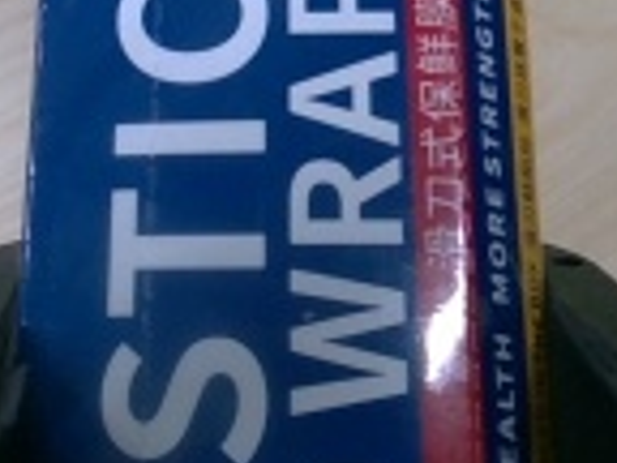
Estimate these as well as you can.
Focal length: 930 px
- Estimate the camera's range to the long plastic wrap box seen at (276, 357). Use centimeters.
- 8.3 cm
- Depth reading at pixel (520, 280), in centimeters?
- 8.9 cm
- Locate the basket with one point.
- I don't see the basket anywhere in the frame.
